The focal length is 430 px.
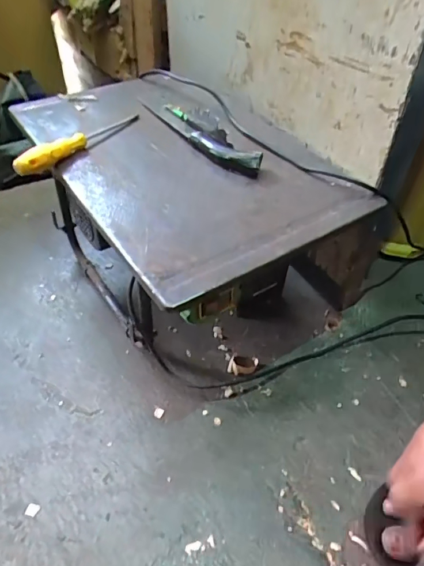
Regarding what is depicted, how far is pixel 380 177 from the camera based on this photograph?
1.784 ft

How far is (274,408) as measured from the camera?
1.963 feet

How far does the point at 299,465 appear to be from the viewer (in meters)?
0.555

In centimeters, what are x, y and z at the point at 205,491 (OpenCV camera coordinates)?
(-0.8, 25.6, 53.0)

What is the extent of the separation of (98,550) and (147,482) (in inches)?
3.39

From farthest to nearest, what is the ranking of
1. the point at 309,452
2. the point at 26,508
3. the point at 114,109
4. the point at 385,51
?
the point at 114,109 → the point at 309,452 → the point at 26,508 → the point at 385,51

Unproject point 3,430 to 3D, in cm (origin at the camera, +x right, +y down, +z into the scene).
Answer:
(-27.5, 19.5, 56.8)

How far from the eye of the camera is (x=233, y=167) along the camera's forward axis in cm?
56.6

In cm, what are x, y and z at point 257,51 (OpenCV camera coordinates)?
(6.5, -33.4, 62.1)

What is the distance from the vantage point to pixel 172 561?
1.568ft

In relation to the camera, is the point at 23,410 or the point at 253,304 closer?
the point at 23,410

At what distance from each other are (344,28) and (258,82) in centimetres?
19.1

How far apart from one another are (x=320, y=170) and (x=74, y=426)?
47.2 centimetres

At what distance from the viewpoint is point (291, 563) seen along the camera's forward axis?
1.583ft

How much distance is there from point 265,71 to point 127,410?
1.718 ft

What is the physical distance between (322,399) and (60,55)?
1.289 metres

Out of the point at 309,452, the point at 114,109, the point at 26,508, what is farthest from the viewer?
the point at 114,109

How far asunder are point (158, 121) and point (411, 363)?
0.538 metres

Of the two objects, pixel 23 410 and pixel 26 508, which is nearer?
pixel 26 508

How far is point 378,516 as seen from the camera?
49.8cm

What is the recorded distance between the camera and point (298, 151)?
60.8 centimetres

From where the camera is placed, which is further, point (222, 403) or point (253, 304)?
point (253, 304)

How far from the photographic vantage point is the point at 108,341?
2.191ft
